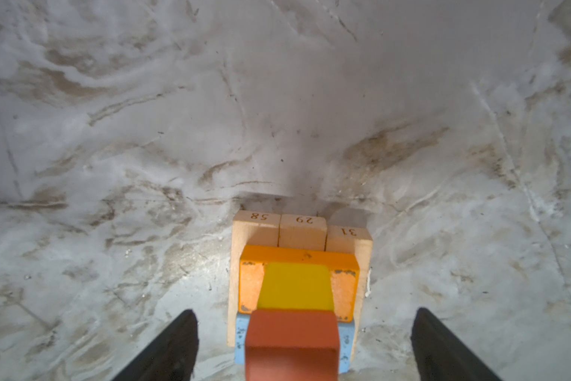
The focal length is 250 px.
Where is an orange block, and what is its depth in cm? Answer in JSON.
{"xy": [292, 338], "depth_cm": 7.8}
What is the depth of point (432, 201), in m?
0.14
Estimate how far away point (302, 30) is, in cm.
12.2
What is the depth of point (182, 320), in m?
0.09
